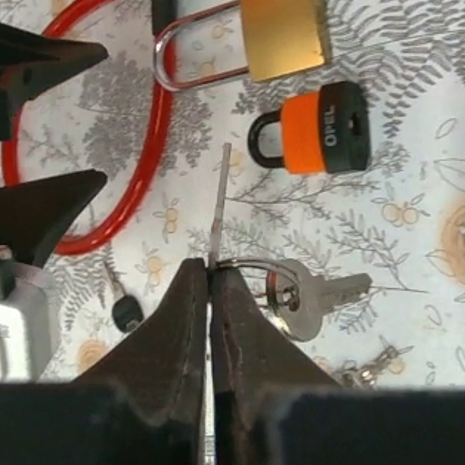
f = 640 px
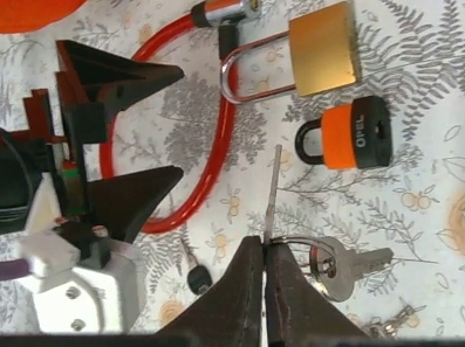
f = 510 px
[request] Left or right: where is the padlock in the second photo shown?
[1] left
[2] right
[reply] 2
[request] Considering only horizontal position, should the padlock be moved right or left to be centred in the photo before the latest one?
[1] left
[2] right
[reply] 1
